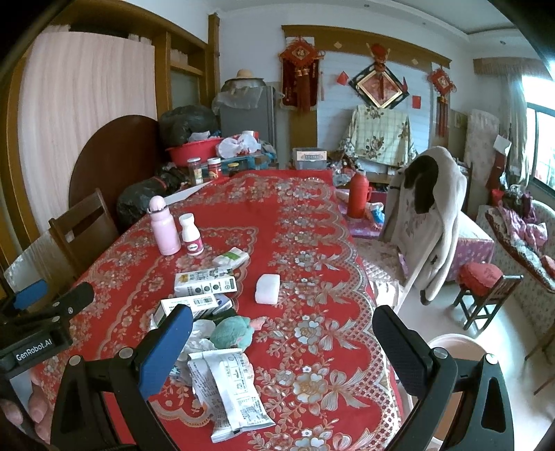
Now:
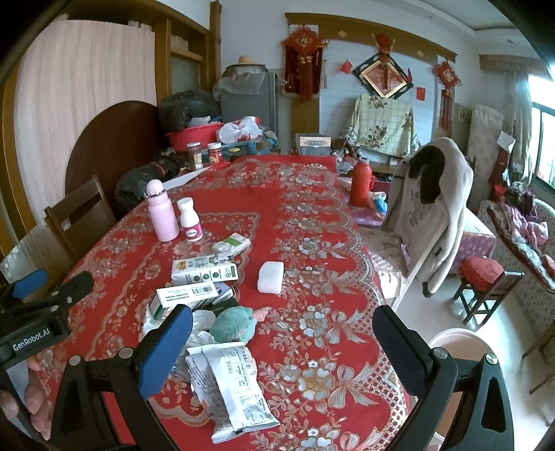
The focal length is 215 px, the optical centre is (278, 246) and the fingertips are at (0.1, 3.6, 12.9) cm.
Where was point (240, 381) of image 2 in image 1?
[238, 383]
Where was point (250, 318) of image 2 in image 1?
[248, 327]
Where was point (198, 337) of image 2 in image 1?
[199, 344]
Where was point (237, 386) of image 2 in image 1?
[235, 388]
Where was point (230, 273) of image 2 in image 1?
[229, 285]
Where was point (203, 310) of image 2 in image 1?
[204, 320]
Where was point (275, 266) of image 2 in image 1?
[272, 278]
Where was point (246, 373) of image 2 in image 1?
[243, 377]
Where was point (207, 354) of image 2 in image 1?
[207, 359]
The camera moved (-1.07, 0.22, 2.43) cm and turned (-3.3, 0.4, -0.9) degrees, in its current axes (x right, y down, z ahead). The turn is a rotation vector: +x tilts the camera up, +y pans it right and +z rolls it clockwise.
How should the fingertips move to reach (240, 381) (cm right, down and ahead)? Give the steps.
Same point in image 1: (238, 383)
Lens distortion: too large to triangulate
Depth ~ 21.2 cm
Right of the camera ~ -4.5 cm
Down from the camera ~ 15.7 cm
Offset = (right, down, depth) - fingertips = (-4.5, 15.7, 21.2) - (0.1, 3.6, 12.9) = (-4.6, 12.1, 8.3) cm
Is that point where the fingertips would close? no
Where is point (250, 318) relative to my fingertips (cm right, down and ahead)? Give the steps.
Same point in image 1: (248, 327)
Lens distortion: small
With the camera's turn undone = (248, 327) rotated by (3.3, -0.4, 0.9) degrees = (246, 313)
Shift in y = 313 - 318 = -5 px, too small to triangulate
Depth ~ 29.3 cm
Right of the camera ~ -4.0 cm
Down from the camera ~ 10.3 cm
Offset = (right, down, depth) - fingertips = (-4.0, 10.3, 29.3) - (0.1, 3.6, 12.9) = (-4.1, 6.7, 16.4) cm
Is that point where the fingertips would close? no
